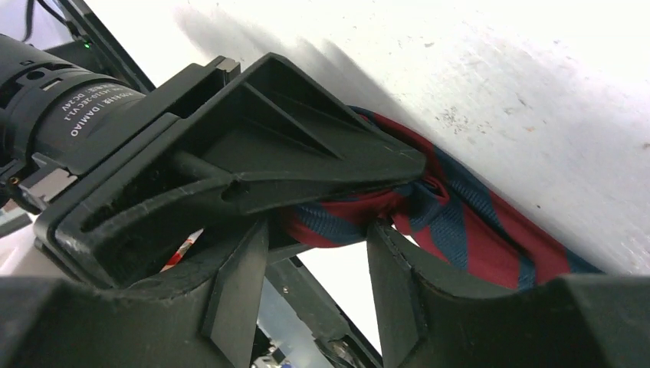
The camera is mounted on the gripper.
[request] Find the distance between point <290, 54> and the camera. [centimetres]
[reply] Maybe 18.0 cm.
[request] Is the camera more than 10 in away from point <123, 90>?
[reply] no
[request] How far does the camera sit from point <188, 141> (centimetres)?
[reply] Point <188, 141> sits about 10.9 cm away.
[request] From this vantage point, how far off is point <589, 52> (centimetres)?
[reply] 8.9 cm.
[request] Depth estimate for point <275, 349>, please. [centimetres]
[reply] Roughly 81.6 cm from the viewpoint.
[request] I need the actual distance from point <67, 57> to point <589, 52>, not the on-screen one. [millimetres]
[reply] About 558 mm, straight-line.
